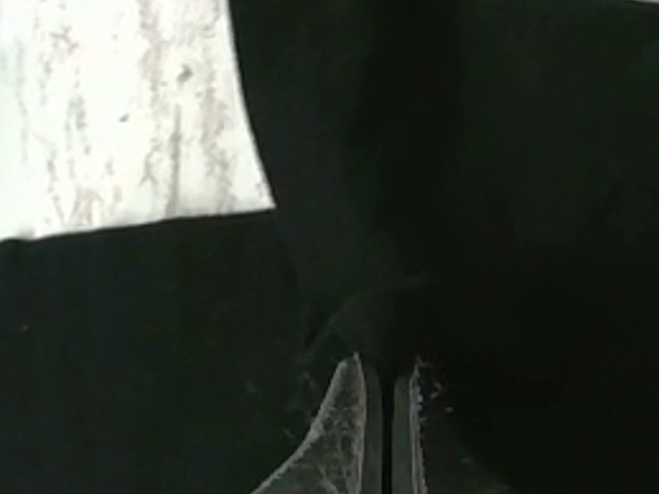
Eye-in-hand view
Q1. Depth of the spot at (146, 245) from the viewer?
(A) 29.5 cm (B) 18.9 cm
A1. (A)

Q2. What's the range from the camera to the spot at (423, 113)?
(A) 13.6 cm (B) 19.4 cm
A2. (B)

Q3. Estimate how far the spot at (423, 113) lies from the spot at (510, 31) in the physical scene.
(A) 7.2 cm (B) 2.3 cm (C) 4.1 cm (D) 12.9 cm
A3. (B)

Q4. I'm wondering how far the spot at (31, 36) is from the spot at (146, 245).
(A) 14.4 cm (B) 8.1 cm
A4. (A)

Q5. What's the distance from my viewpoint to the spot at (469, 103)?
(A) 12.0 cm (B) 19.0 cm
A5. (B)

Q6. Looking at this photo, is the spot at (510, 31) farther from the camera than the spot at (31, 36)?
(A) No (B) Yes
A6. (A)

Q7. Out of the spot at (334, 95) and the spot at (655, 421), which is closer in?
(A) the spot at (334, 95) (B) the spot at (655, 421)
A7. (B)

